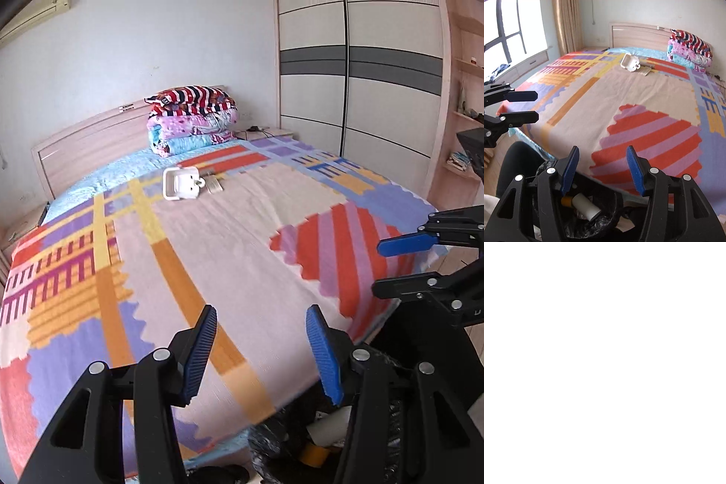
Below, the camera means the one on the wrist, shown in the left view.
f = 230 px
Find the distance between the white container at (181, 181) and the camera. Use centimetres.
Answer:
The camera is 34.0 centimetres from the white container at (181, 181).
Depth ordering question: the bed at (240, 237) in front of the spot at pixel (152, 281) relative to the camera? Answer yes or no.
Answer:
No
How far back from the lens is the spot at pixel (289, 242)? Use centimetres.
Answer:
The depth is 24.4 centimetres.
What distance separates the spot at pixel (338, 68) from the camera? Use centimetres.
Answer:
The spot at pixel (338, 68) sits about 123.9 centimetres away.
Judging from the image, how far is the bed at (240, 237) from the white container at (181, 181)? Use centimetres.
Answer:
Just about 15.3 centimetres.
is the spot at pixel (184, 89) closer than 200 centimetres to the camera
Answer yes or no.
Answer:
Yes
